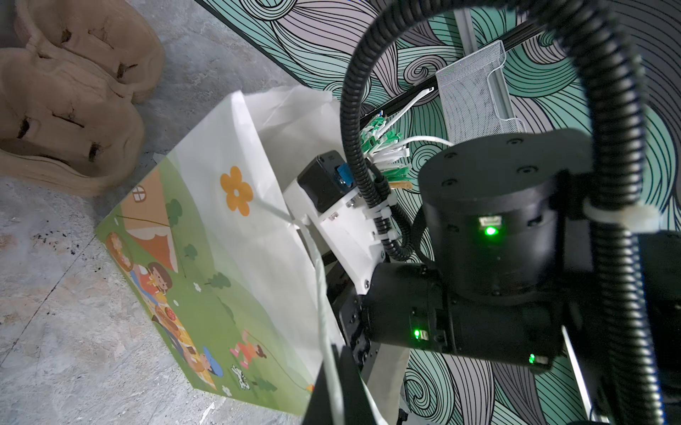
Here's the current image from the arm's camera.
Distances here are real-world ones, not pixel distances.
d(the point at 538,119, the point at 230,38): 725mm
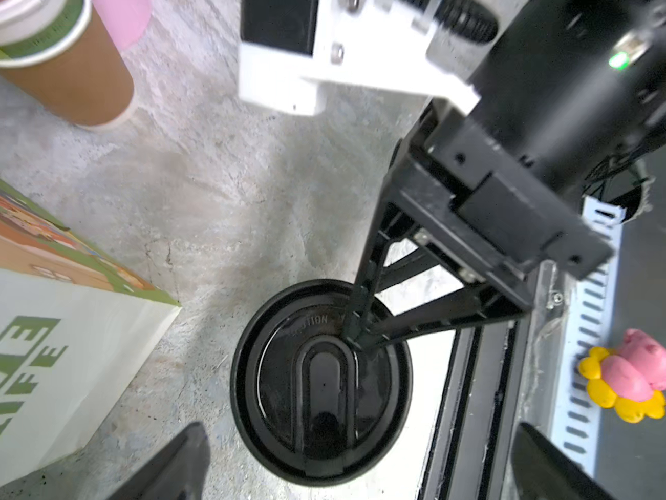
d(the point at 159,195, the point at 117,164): 46mm
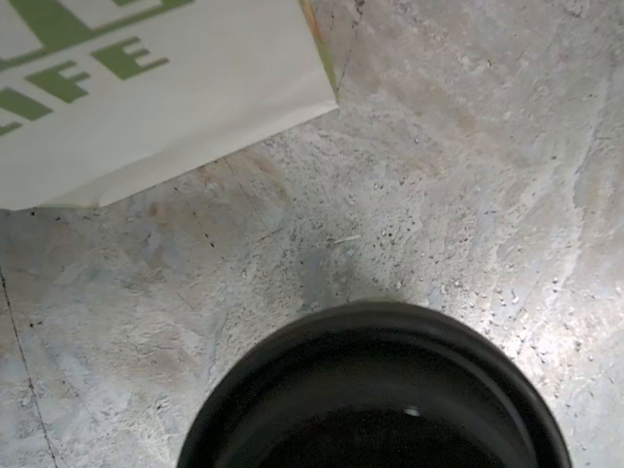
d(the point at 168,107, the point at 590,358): 188mm
